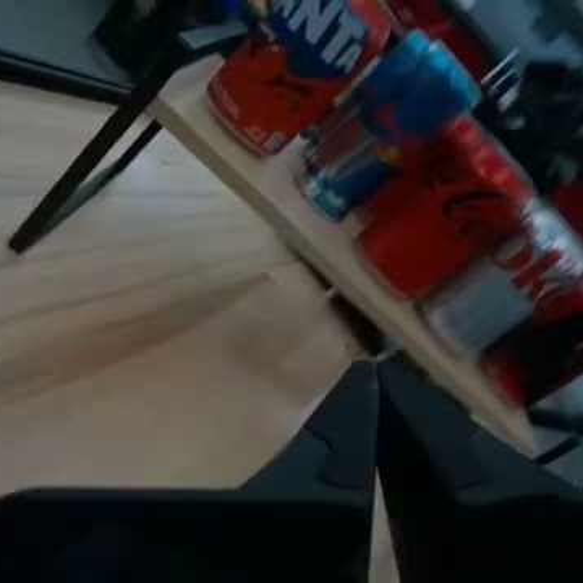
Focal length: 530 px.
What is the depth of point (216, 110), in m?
0.341
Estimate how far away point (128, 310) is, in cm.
39.3
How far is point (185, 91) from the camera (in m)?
0.325
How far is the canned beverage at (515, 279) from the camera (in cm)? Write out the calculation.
True size ~ 12.3 cm
Edges: (444, 343), (570, 231)
Size in the image = sqrt((570 - 444)**2 + (343 - 231)**2) = 169 px
Depth = focal length * true size / size in the image = 530 * 12.3 / 169 = 38.6 cm
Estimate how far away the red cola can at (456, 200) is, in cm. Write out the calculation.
True size ~ 11.9 cm
Edges: (376, 268), (509, 156)
Size in the image = sqrt((509 - 376)**2 + (268 - 156)**2) = 174 px
Depth = focal length * true size / size in the image = 530 * 11.9 / 174 = 36.2 cm
